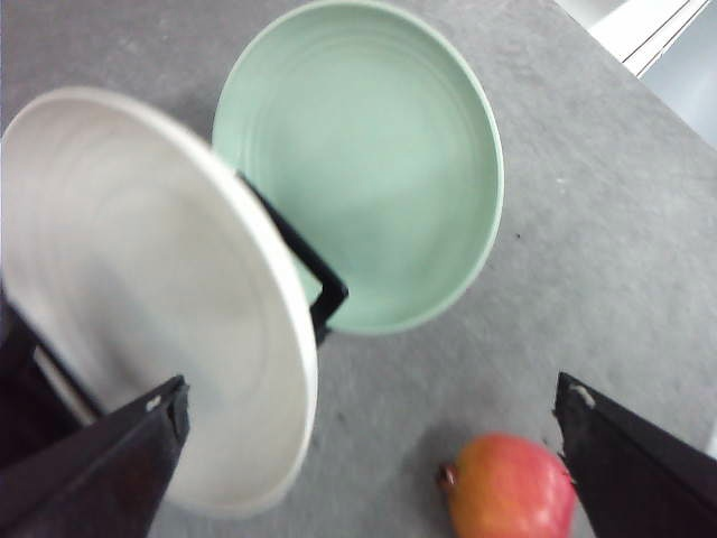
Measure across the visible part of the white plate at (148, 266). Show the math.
Real span ≈ 19.0 cm
Edge pixels: (21, 113), (302, 457)
Span in pixels = √((302 − 21)² + (457 − 113)²) = 444 px
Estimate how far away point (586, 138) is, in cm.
60.5
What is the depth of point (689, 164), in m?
0.65
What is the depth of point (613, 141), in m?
0.62
